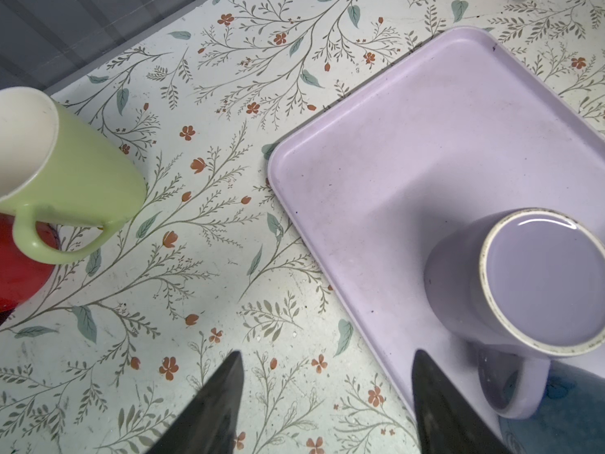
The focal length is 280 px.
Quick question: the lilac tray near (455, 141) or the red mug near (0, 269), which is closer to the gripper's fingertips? the lilac tray
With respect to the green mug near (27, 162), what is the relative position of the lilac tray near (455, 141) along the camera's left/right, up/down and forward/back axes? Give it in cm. right by 37.5cm, up by 2.4cm and forward by 3.8cm
